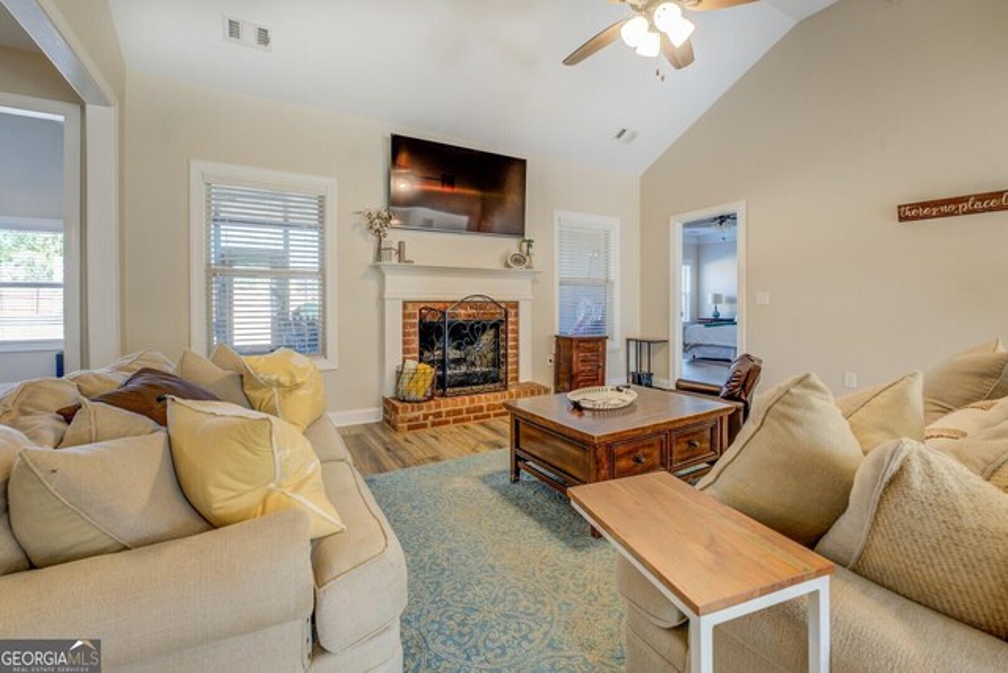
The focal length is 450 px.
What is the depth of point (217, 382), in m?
1.985
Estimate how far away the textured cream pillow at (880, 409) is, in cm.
104.0
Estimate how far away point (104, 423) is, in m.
1.134
